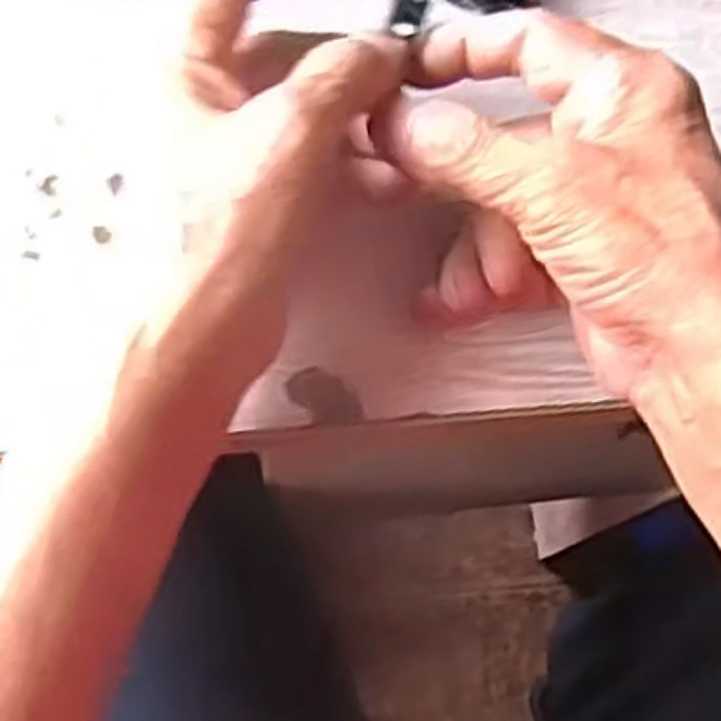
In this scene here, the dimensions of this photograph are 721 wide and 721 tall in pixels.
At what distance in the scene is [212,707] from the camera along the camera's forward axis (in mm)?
519

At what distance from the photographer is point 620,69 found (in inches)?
13.42

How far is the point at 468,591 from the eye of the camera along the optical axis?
43.34 inches

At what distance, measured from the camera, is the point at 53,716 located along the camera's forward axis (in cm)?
30.2

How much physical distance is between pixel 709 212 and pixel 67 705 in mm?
224

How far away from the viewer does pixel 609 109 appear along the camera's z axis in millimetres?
339

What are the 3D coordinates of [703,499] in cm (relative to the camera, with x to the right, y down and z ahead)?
(10.0, 4.1, 33.5)

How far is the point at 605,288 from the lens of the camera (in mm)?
318

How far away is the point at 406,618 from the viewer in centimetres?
108.4

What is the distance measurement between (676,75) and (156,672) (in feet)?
1.12

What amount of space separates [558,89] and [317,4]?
0.355 ft

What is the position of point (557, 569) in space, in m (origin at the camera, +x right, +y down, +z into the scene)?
(0.197, 0.213, 1.142)

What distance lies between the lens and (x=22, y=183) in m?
0.39

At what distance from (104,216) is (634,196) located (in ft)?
0.61

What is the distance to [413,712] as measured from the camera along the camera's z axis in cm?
107.2

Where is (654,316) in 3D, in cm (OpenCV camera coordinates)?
(8.0, -1.2, 31.6)
